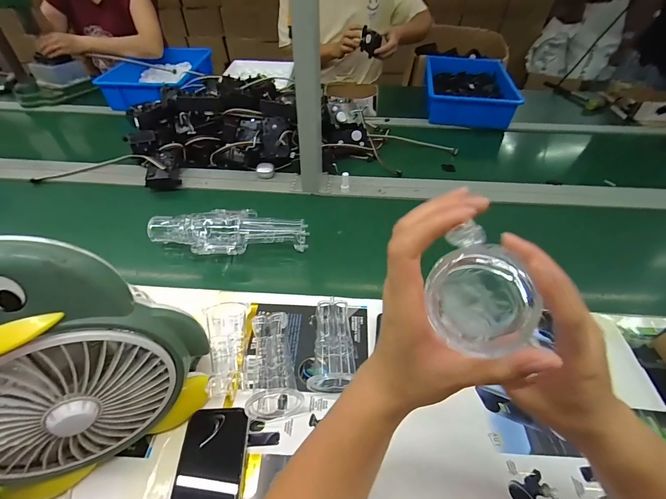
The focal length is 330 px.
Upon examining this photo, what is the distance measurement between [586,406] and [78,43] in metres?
1.603

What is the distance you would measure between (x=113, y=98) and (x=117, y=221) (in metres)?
0.483

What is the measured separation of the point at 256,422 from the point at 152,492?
129 mm

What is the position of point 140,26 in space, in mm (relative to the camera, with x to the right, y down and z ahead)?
(-707, -819, 1210)

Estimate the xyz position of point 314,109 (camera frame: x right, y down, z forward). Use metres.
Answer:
(-0.037, -0.277, 0.652)

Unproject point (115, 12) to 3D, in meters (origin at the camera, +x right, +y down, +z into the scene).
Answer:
(-0.850, -0.930, 1.292)

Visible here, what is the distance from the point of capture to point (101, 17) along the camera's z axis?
1.294 metres

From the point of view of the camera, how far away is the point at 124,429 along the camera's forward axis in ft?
1.233

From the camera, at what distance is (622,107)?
3.734 feet

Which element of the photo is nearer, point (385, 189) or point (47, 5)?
point (385, 189)

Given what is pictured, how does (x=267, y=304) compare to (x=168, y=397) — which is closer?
(x=168, y=397)

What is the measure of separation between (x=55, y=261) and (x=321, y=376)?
1.024 ft

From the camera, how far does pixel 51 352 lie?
14.96 inches

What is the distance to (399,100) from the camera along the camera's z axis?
1557 mm

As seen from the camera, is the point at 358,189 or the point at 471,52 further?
the point at 471,52

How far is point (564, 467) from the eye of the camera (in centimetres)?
39.0

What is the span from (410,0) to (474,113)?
0.622m

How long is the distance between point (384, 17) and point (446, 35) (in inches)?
21.07

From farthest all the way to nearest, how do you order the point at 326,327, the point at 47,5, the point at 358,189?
the point at 47,5, the point at 358,189, the point at 326,327

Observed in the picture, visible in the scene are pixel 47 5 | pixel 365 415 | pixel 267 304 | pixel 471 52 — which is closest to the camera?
pixel 365 415

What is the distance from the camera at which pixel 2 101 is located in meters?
1.175

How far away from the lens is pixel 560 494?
381 mm

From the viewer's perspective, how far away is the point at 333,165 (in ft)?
2.828
